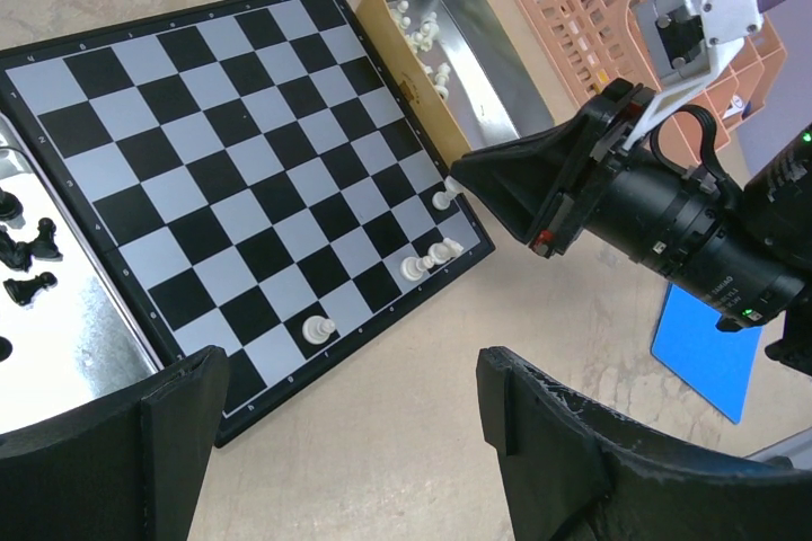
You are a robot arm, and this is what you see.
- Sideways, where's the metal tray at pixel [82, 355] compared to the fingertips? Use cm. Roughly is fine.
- 18 centimeters left.
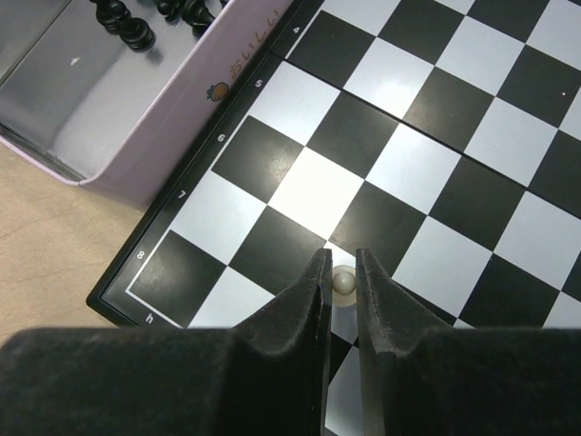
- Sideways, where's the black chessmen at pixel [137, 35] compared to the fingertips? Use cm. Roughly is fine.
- 11 centimeters left.
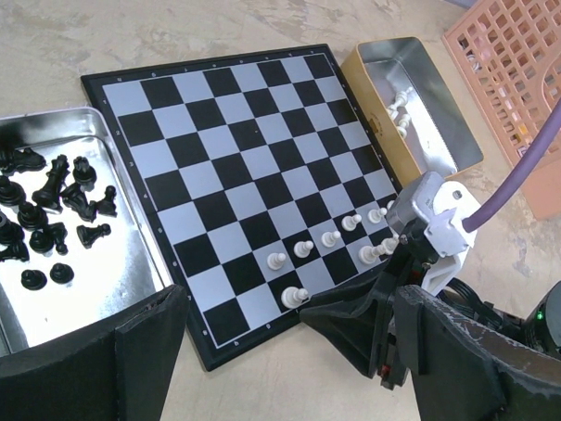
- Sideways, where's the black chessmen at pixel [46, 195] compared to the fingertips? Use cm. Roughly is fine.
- 20 centimeters left.
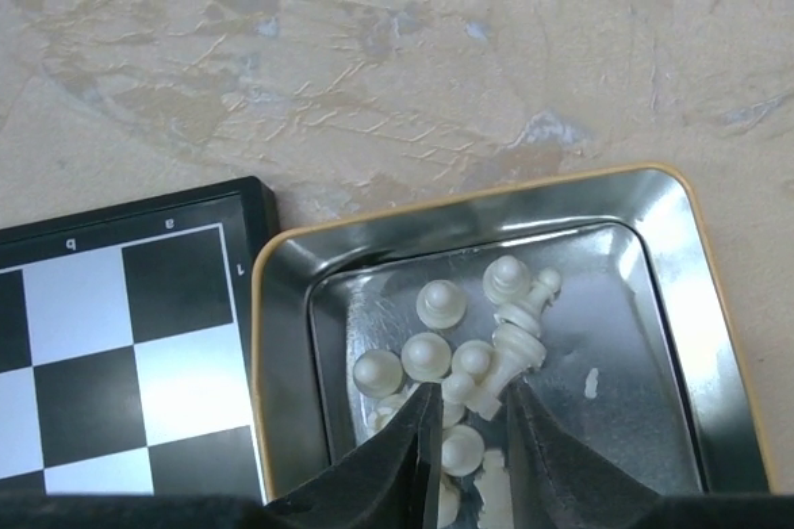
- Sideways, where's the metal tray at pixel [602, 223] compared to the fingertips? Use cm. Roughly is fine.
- 4 centimeters right.
